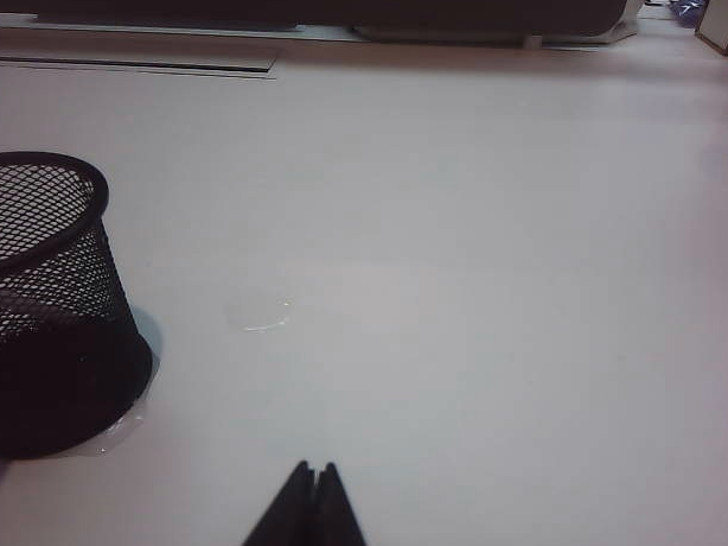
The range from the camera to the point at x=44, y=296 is 203 millimeters.
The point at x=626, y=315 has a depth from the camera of 308 millimeters.
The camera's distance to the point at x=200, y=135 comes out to 484 millimeters.
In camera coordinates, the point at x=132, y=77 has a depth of 596 millimeters.
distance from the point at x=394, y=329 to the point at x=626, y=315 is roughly 134 millimeters
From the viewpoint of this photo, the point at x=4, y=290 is 189 millimeters away.
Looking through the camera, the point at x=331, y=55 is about 678 millimeters away.
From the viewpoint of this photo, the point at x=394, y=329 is 295 millimeters away.
